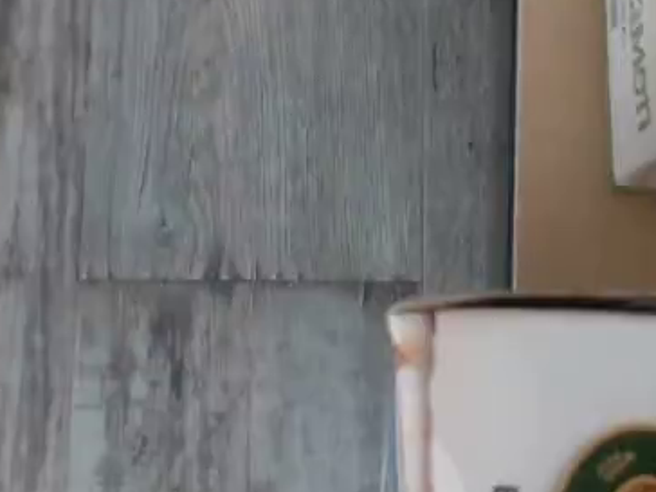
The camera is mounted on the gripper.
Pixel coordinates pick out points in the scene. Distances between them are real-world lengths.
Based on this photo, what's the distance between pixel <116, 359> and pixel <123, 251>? About 41 mm.
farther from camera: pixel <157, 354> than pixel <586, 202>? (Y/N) Y.
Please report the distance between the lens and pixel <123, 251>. About 423 mm.
